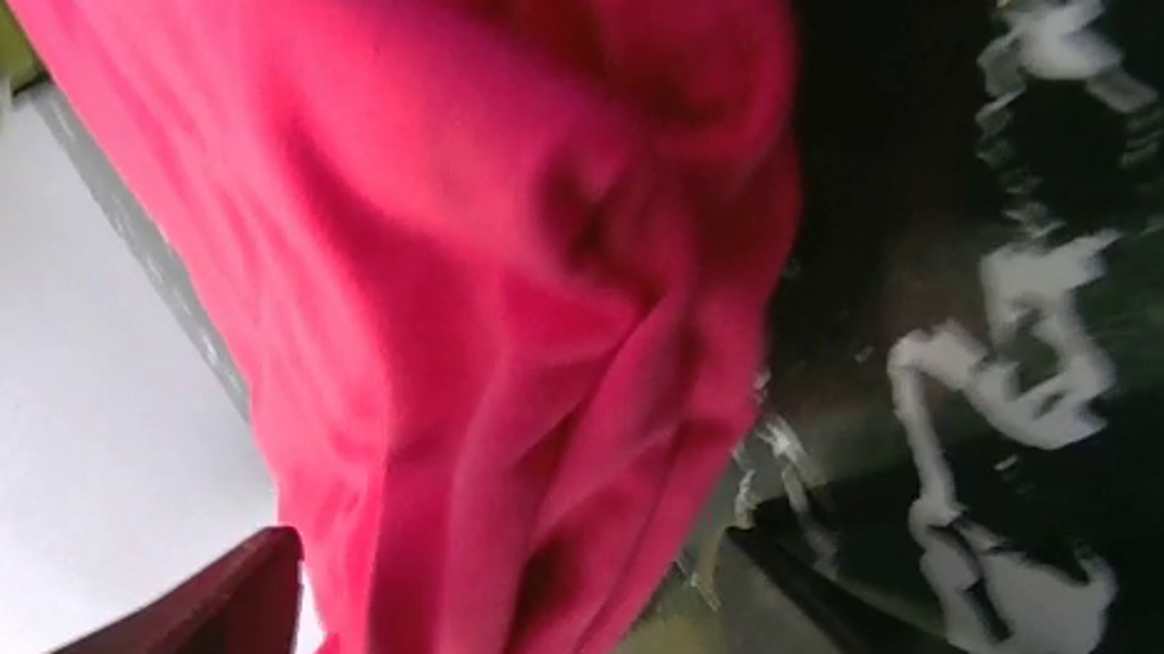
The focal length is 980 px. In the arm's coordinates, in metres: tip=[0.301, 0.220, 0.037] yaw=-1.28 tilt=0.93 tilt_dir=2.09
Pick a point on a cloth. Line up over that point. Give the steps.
Cloth: pixel (433, 76)
Where the gripper would land: (647, 448)
Offset right in the picture ≈ -0.012 m
Offset up in the picture ≈ 0.080 m
Picture right, in the arm's axes = (cos(yaw), sin(yaw)) = (cos(-1.28), sin(-1.28)) = (0.287, -0.958)
Picture up, in the arm's axes = (-sin(yaw), cos(yaw)) = (0.958, 0.287)
Move = offset right * picture right + offset up * picture up = -0.012 * (0.287, -0.958) + 0.080 * (0.958, 0.287) = (0.073, 0.034) m
New position = tip + move = (0.301, 0.220) + (0.073, 0.034) = (0.374, 0.254) m
Distance to move = sqrt(0.073^2 + 0.034^2) = 0.081 m
Lined up already (within 0.02 m)? 0.081 >= 0.02, so no
